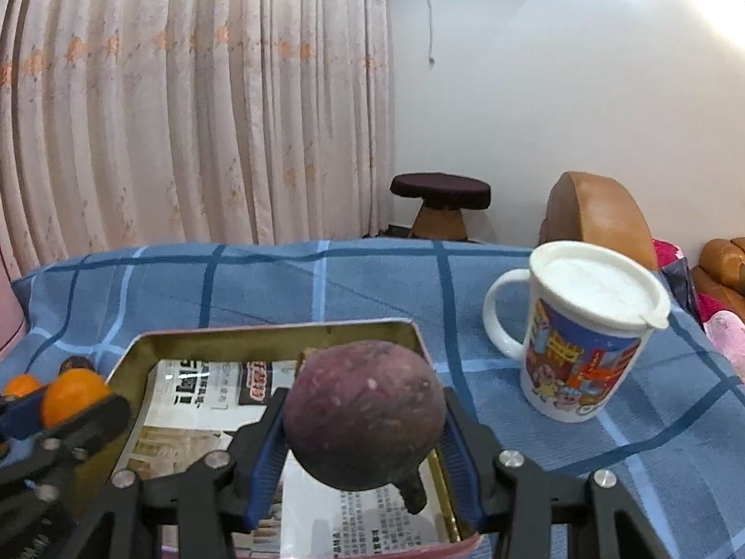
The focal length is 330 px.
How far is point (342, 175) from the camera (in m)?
1.960
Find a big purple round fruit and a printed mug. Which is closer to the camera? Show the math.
Big purple round fruit: at (364, 407), depth ≈ 8.4 cm
Printed mug: at (595, 306), depth ≈ 14.2 cm
Compare the depths: 8.4 < 14.2
Closer to the camera: big purple round fruit
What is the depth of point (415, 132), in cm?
219.5
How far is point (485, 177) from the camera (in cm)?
213.1
